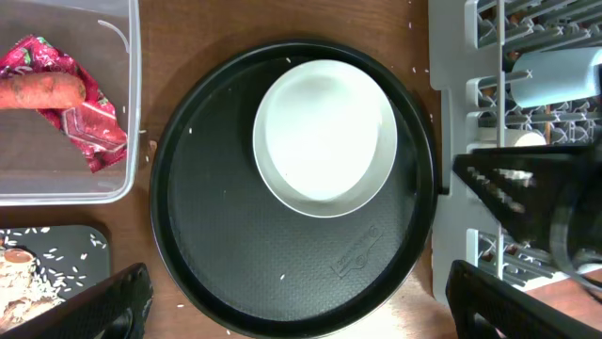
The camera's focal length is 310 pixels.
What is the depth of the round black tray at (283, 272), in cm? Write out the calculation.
Actual span ≈ 35.8 cm
Edges: (150, 188), (435, 188)
Span in the image = 435 − 150 = 285 px
Depth = focal length × actual span ÷ span in the image = 310 × 35.8 ÷ 285 = 38.9 cm
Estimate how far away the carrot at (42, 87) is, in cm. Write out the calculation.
Actual span ≈ 3.0 cm
Edges: (42, 72), (42, 107)
Span in the image = 107 − 72 = 35 px
Depth = focal length × actual span ÷ span in the image = 310 × 3.0 ÷ 35 = 26.6 cm
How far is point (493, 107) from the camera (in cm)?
35.6
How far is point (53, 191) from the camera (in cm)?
29.2
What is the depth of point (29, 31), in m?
0.280
